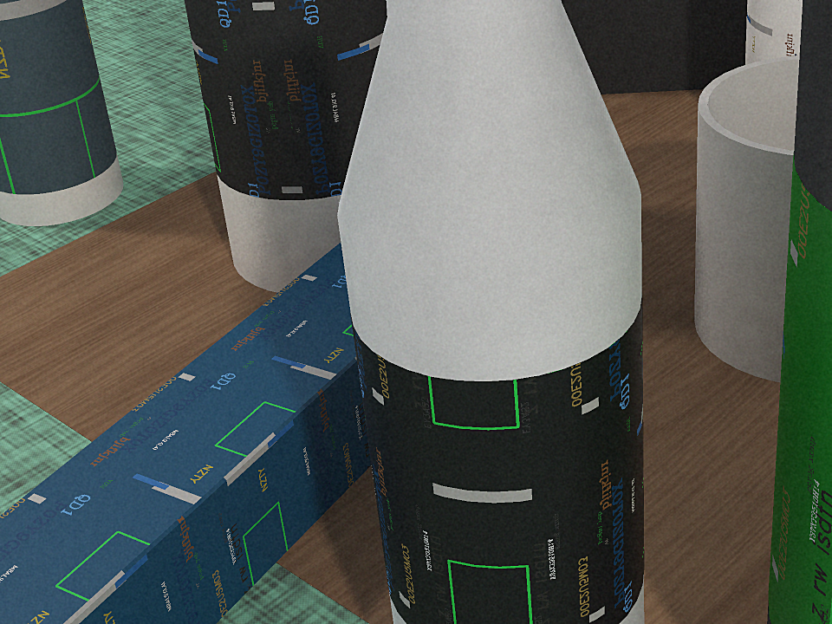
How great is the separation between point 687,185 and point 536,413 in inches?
12.49

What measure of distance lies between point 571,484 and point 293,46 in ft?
0.771

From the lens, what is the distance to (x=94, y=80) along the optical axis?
1.905ft

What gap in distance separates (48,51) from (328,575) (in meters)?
0.268

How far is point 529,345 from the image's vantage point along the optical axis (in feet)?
0.860

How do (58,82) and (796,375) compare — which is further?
(58,82)

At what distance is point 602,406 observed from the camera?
27.8 cm

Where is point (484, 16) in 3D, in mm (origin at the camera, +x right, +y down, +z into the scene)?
(12, -51, 242)

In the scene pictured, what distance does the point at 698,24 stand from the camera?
24.71 inches

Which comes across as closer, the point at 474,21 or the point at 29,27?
the point at 474,21

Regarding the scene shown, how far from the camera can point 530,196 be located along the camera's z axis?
0.824 feet

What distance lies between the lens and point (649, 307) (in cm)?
49.4

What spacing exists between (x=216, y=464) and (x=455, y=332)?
133 millimetres

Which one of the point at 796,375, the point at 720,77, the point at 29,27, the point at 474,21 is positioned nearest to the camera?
the point at 474,21

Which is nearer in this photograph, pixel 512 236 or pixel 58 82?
pixel 512 236

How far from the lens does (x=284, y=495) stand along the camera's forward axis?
1.293ft

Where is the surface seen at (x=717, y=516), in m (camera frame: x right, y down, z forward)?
(0.085, 0.058, 0.399)

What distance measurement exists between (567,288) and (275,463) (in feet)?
0.498

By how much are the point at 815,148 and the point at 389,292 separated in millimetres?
81

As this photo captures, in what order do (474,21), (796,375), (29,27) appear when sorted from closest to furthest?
(474,21)
(796,375)
(29,27)

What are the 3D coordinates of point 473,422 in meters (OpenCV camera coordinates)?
(0.011, 0.021, 0.272)

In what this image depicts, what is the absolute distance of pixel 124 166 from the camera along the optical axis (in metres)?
0.631

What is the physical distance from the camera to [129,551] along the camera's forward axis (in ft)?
1.140
